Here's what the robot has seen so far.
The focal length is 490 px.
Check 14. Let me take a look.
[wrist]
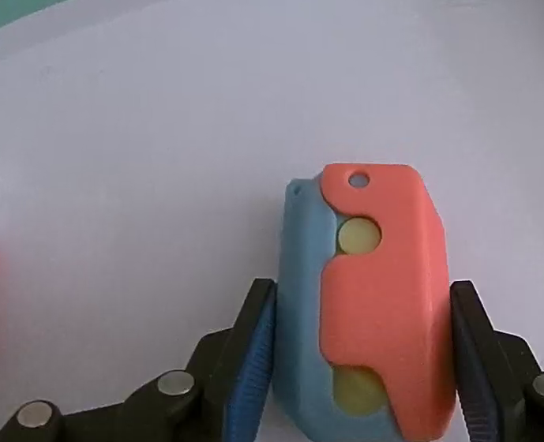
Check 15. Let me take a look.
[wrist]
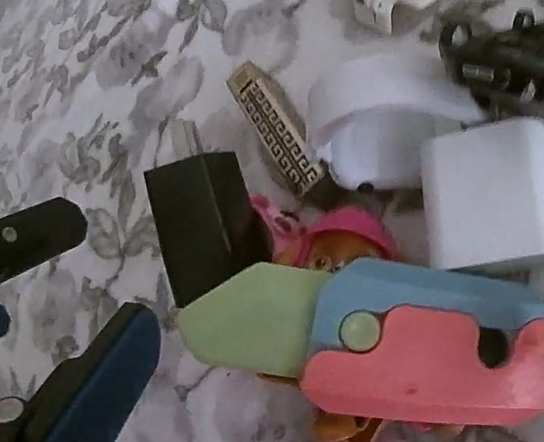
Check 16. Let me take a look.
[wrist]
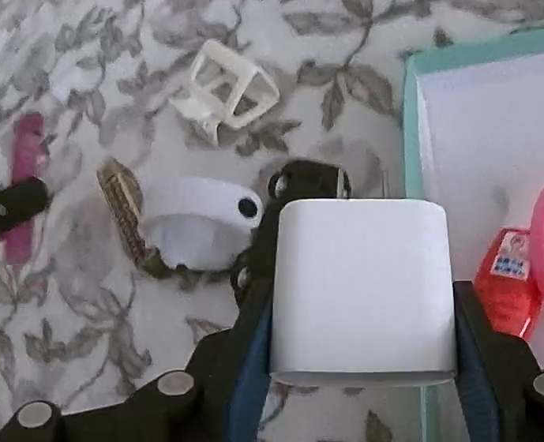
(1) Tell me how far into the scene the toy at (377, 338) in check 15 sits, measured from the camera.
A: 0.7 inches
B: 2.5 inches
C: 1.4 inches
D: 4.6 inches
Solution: D
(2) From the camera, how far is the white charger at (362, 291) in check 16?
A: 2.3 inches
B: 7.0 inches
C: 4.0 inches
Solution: C
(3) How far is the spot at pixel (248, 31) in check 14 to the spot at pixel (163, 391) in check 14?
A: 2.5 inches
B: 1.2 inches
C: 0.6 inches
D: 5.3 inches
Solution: D
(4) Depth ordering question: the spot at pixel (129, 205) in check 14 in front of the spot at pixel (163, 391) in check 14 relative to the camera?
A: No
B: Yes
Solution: A
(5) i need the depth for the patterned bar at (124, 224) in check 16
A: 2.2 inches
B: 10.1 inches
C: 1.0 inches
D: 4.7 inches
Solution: B
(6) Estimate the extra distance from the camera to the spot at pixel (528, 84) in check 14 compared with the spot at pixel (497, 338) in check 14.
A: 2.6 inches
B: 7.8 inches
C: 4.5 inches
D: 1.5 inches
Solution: A
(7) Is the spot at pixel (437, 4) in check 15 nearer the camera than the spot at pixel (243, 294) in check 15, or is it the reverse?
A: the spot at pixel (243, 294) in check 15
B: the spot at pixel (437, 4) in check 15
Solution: A
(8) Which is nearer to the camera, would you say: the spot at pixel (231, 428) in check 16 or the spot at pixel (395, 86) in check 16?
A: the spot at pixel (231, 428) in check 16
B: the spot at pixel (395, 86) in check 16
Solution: A
